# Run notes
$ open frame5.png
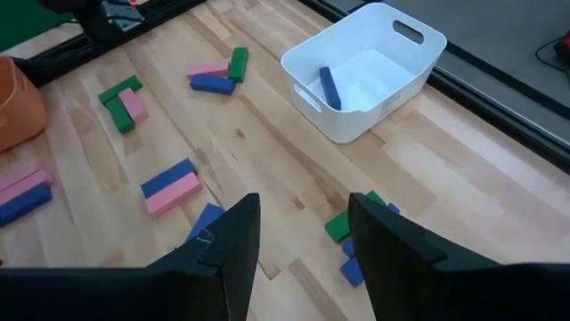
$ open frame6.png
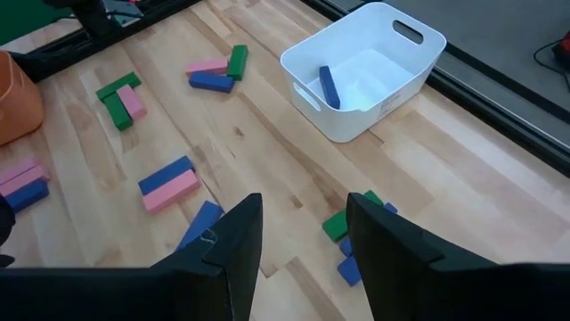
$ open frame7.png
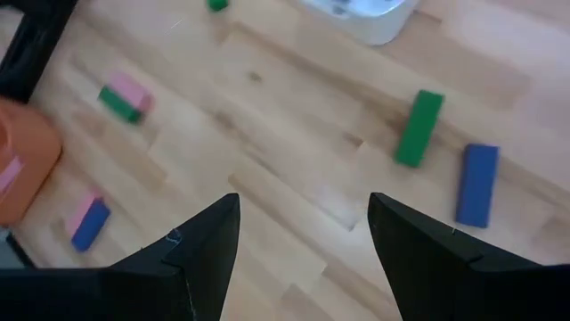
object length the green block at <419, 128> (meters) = 0.074
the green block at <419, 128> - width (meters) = 0.024
